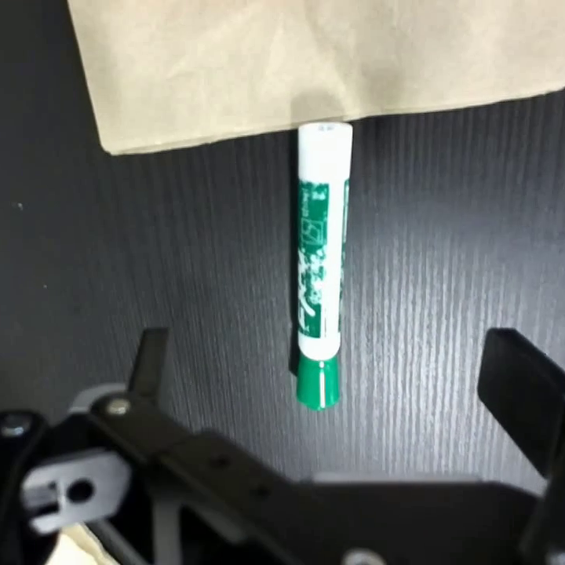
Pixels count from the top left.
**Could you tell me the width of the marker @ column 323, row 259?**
17 millimeters

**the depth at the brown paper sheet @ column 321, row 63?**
193 millimeters

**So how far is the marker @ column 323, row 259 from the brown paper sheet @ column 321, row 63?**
68 millimeters

